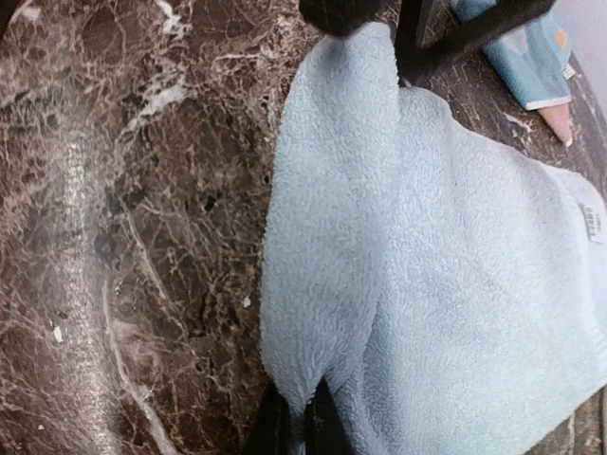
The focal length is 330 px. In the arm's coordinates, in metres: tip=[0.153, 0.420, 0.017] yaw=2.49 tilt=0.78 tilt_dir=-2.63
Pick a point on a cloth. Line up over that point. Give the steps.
Cloth: at (434, 260)
Going straight down, the gripper lands at: (295, 393)
Gap right in the picture: about 0.063 m
Gap up in the picture: about 0.046 m
Picture right, in the arm's axes = (cos(yaw), sin(yaw)) = (cos(2.49), sin(2.49)) = (-0.795, 0.606)
Picture up, in the arm's axes = (-sin(yaw), cos(yaw)) = (-0.606, -0.795)
Move = gap right * picture right + gap up * picture up = 0.063 * (-0.795, 0.606) + 0.046 * (-0.606, -0.795) = (-0.078, 0.002) m
New position = tip + move = (0.153, 0.420) + (-0.078, 0.002) = (0.075, 0.422) m
Length of the move = sqrt((-0.078)^2 + 0.002^2) = 0.078 m
Lined up to begin with (within 0.02 m)? 0.078 >= 0.02, so no
